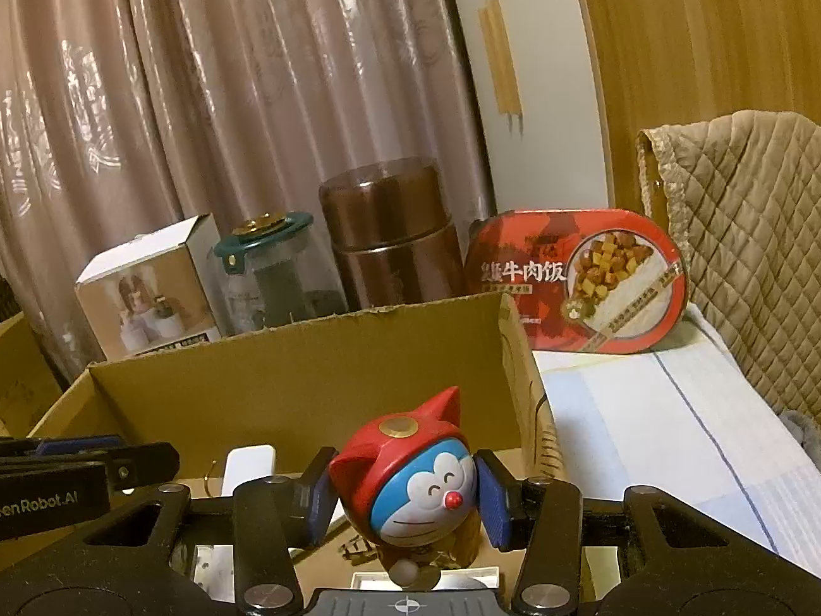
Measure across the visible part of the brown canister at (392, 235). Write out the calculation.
Real span ≈ 10.7 cm
Edge pixels: (333, 251), (451, 220)
Apparent span = √((451 − 333)² + (251 − 220)²) = 122 px
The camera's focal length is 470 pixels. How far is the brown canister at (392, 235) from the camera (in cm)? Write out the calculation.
Distance = focal length × real span ÷ apparent span = 470 × 10.7 ÷ 122 = 41.2 cm
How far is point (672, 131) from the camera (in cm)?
39.9
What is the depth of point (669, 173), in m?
0.407
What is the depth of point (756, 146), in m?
0.390
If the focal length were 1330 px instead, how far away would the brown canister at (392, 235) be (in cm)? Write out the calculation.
Distance = focal length × real span ÷ apparent span = 1330 × 10.7 ÷ 122 = 116.6 cm
